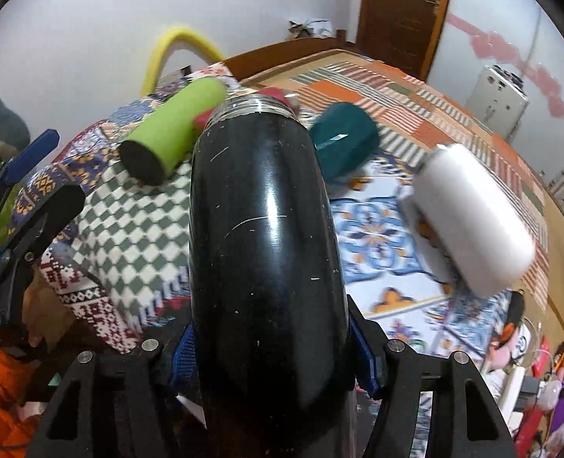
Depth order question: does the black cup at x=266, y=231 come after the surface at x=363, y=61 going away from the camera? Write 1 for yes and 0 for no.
0
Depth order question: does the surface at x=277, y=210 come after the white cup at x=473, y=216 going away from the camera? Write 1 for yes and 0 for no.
0
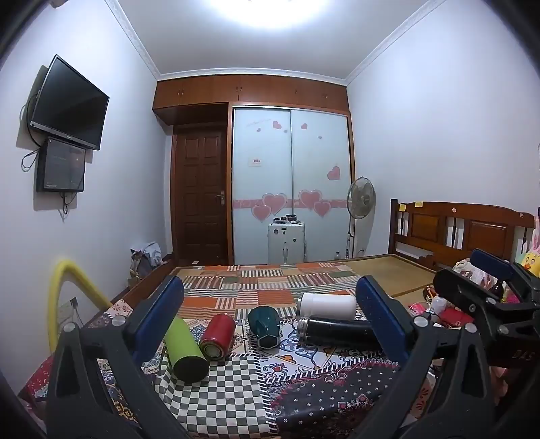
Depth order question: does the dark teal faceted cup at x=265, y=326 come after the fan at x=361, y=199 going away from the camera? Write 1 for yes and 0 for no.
0
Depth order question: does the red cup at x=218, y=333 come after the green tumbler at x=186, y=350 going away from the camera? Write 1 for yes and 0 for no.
1
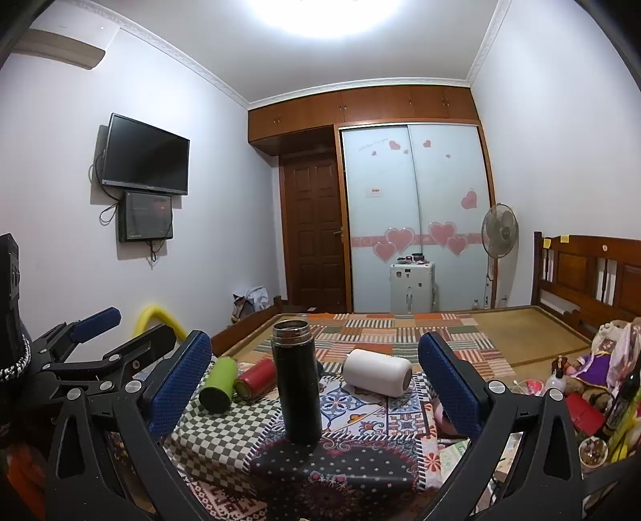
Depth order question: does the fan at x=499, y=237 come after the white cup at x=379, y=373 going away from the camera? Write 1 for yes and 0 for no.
1
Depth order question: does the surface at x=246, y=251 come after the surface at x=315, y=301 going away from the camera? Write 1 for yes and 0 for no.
0
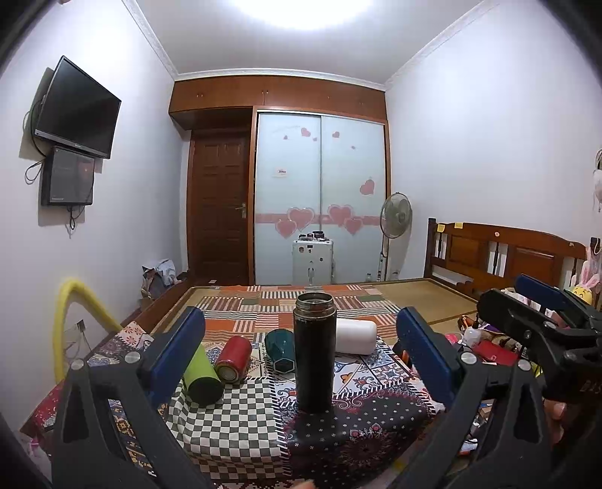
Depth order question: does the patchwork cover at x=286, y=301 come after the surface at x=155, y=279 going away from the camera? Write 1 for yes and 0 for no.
0
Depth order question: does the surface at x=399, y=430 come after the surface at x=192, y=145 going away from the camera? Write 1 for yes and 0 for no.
0
